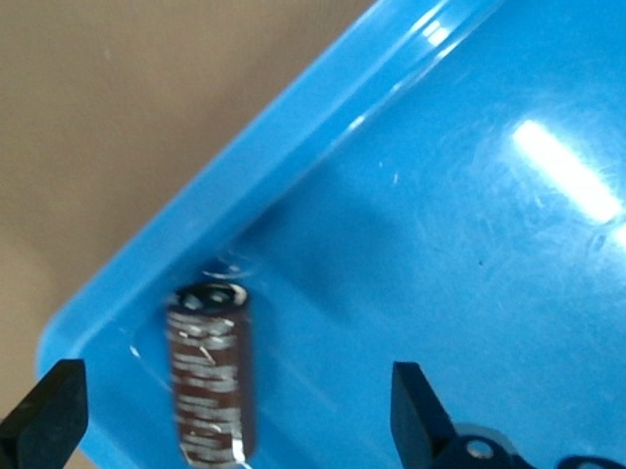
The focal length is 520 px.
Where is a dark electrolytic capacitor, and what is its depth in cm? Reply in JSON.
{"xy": [206, 314], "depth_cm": 17.0}
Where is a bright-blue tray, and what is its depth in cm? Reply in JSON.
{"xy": [462, 201], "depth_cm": 16.9}
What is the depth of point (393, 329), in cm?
18.5
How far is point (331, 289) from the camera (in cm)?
18.5
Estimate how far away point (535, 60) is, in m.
0.156
